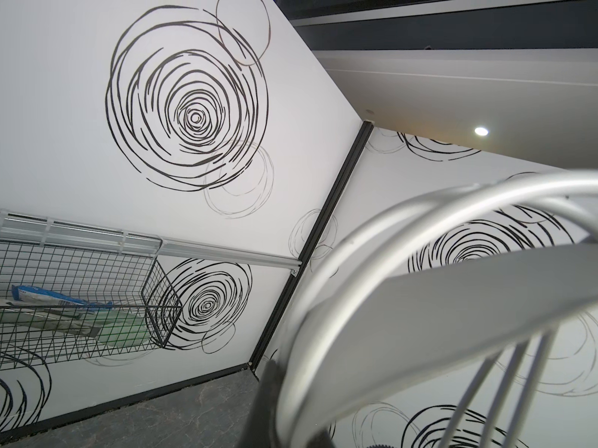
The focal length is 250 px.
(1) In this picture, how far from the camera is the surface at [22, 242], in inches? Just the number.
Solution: 14.2
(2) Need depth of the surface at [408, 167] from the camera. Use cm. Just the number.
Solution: 78.6
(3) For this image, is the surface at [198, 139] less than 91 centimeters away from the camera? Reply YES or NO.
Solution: YES.
